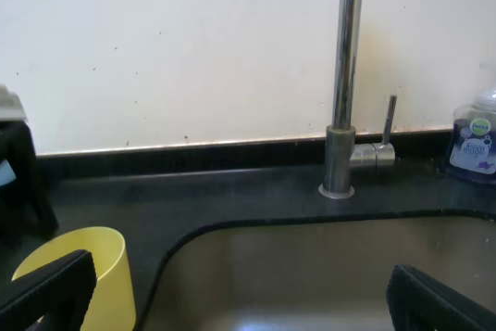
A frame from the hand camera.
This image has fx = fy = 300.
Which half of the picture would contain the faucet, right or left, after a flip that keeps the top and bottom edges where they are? Left
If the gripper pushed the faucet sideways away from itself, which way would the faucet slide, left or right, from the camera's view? Right
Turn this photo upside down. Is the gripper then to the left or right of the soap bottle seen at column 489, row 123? Right
